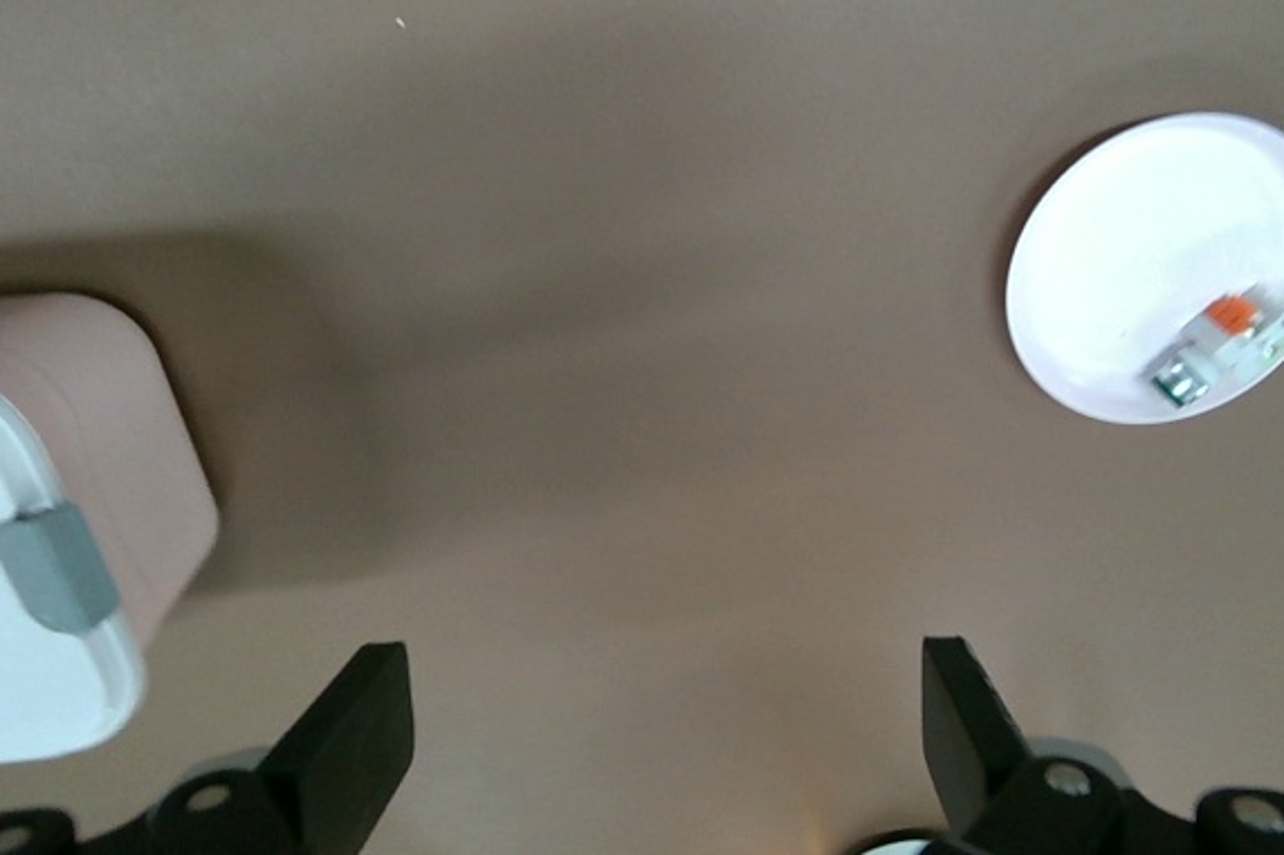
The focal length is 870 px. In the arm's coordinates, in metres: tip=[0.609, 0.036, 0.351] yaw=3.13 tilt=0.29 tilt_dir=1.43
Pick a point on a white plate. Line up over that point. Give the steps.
White plate: at (1195, 207)
Going straight down, the gripper lands at: (718, 200)
Error right in the image ≈ 0.270 m
Error up in the image ≈ -0.006 m
Image right, in the arm's axes = (cos(yaw), sin(yaw)) = (cos(3.13), sin(3.13)) = (-1.000, 0.012)
Image up, in the arm's axes = (-sin(yaw), cos(yaw)) = (-0.012, -1.000)
Move = error right × image right + error up × image up = 0.270 × (-1.000, 0.012) + (-0.006) × (-0.012, -1.000) = (-0.270, 0.009) m
Goal = tip + move = (0.609, 0.036) + (-0.270, 0.009) = (0.339, 0.045) m
Length of the move = √((-0.270)² + 0.009²) = 0.270 m
Lined up before the move (within 0.02 m)? 0.270 ≥ 0.02, so no
